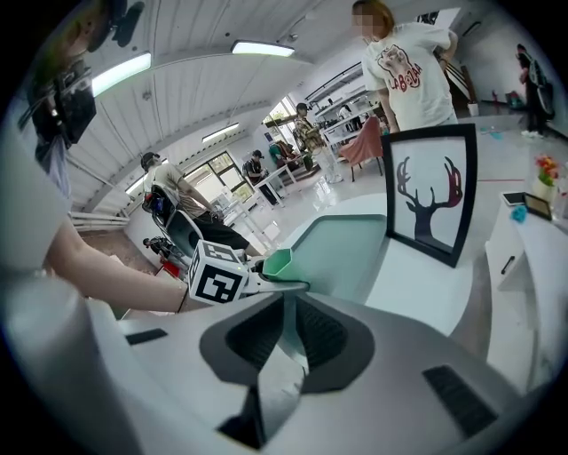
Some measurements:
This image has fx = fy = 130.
Of the tray at 347,249 and point 276,328, nearest the camera position is point 276,328.
The camera is separated from the cup at 277,262 by 27.8 centimeters.
Along the camera's viewing axis, point 256,329 is 7.1 centimeters out.
Point 198,160 is more remote from the camera than point 322,340 by 353.9 centimeters.
A straight line from point 339,237 to the tray at 347,249 would be 5.3 centimeters long.
